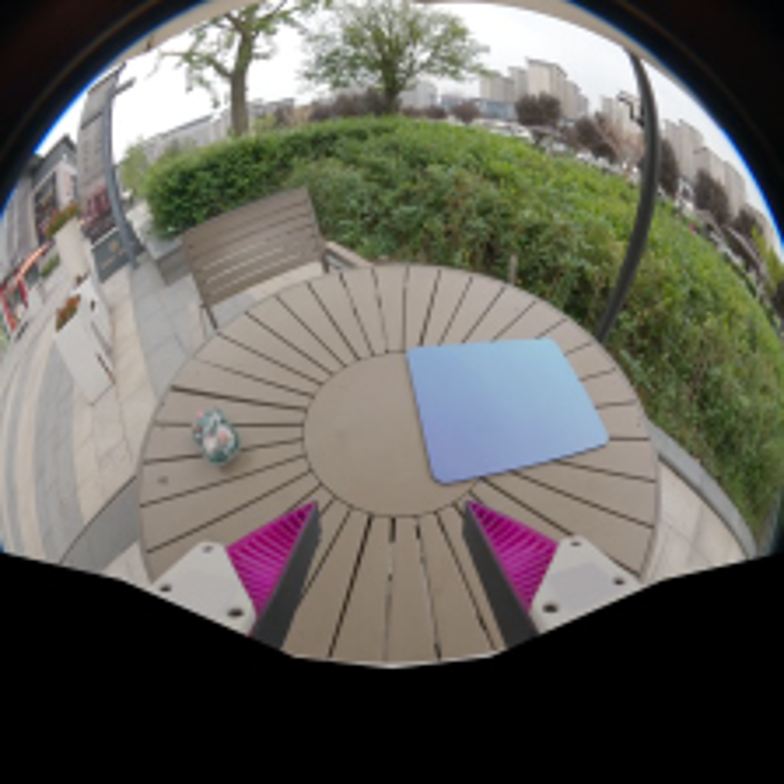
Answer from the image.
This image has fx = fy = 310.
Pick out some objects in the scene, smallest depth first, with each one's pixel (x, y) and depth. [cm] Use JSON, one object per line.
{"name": "small teal figurine", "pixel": [211, 432], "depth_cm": 35.4}
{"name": "blue mouse pad", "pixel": [484, 407], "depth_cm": 39.8}
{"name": "brown wooden chair", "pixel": [229, 253], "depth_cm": 85.1}

